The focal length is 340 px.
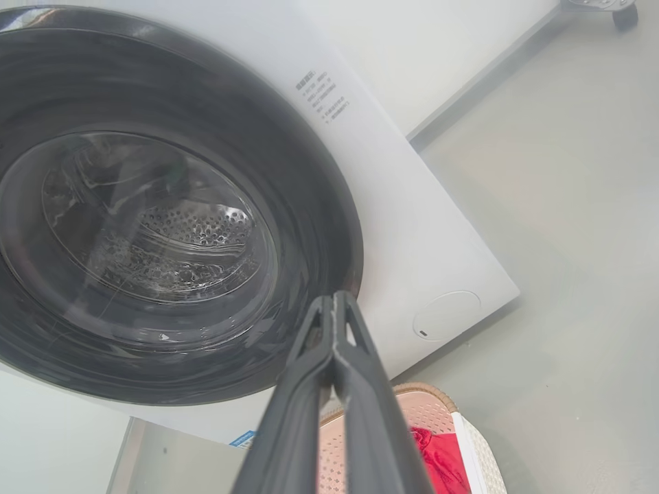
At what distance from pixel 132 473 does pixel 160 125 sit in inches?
41.16

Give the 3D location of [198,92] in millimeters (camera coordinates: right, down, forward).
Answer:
(-95, -112, 254)

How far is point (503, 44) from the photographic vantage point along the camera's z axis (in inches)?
31.18

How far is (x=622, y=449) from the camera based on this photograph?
12.60 inches

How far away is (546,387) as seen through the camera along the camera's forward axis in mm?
400

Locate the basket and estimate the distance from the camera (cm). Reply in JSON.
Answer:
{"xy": [426, 401], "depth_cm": 39.3}

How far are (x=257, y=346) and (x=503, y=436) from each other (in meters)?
0.330

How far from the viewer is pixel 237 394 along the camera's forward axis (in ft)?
1.463

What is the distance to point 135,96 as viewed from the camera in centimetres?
25.4

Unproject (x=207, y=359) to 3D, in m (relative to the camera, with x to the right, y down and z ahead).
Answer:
(-0.156, 0.144, 0.421)

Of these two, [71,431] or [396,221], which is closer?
[396,221]

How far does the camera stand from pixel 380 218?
37.1 centimetres

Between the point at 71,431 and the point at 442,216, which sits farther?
the point at 71,431

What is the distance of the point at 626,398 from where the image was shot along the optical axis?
0.344 m

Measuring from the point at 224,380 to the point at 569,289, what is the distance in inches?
18.96

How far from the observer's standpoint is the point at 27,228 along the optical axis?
33.2cm

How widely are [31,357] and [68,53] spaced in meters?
0.313

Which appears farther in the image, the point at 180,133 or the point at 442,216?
the point at 442,216
